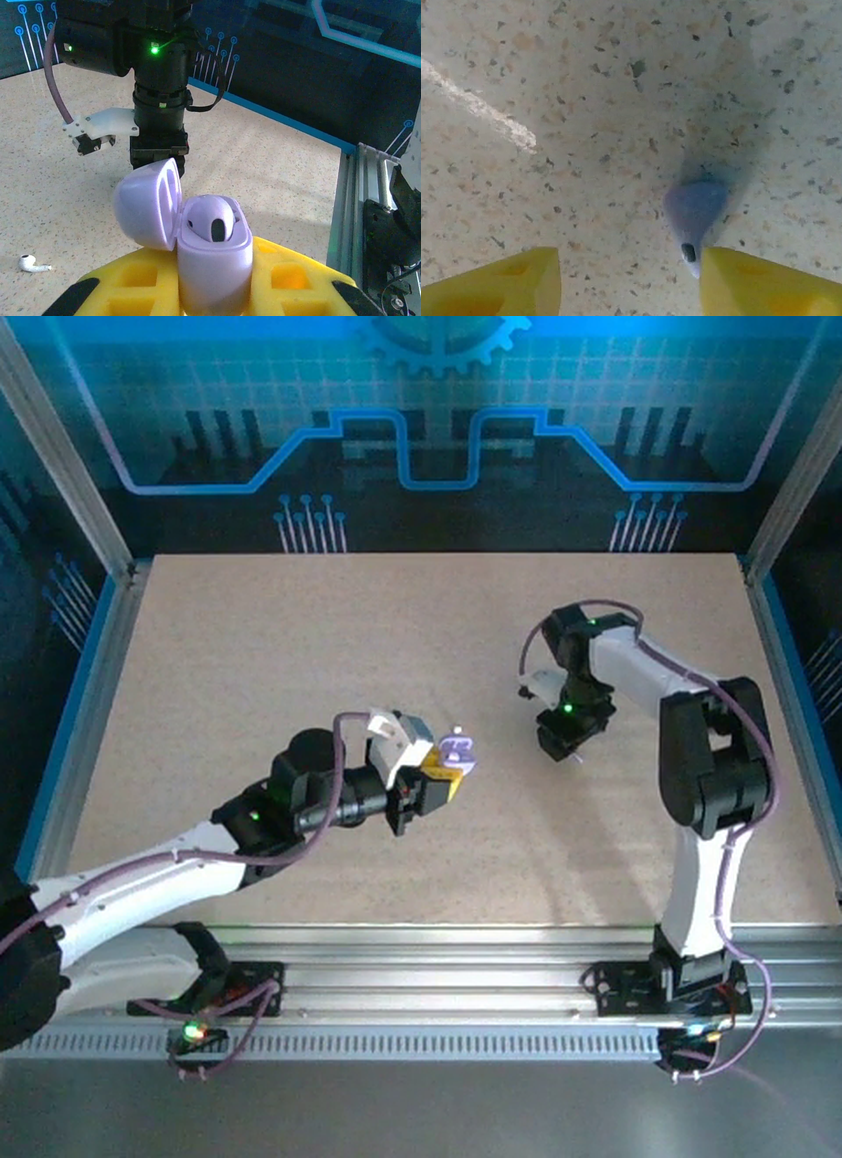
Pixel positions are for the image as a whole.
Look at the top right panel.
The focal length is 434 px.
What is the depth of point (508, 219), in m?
0.12
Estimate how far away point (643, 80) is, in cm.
10.1
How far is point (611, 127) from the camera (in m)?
0.11
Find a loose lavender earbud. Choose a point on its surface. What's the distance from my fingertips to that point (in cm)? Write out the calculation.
Where the fingertips would meet: at (627, 265), depth ≈ 9.3 cm
Loose lavender earbud: at (694, 213), depth ≈ 10.8 cm
Ahead = object depth − fingertip depth = 10.8 − 9.3 = 1.5 cm
Right of the fingertips ≈ 1.7 cm
Down from the fingertips ≈ -0.8 cm
Total distance = √(ahead² + right² + down²) = √(1.5² + 1.7² + (-0.8)²) = 2.4 cm
